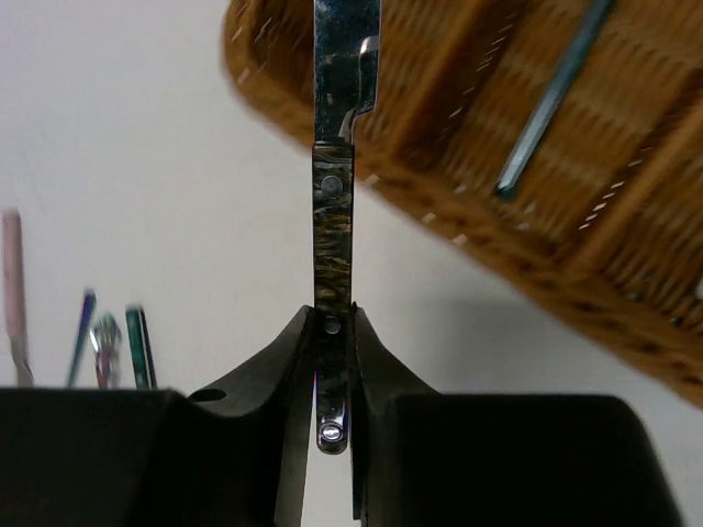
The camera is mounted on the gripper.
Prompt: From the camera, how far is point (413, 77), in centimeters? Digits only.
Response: 22.2

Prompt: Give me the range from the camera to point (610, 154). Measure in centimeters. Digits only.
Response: 19.4

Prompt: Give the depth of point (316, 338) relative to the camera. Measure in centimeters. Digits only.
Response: 13.5

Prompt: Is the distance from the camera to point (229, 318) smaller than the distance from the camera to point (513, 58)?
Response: no

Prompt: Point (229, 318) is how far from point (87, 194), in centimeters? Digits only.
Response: 15.9

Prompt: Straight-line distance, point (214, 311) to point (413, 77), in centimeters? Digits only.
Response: 20.3

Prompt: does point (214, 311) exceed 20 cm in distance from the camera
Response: yes

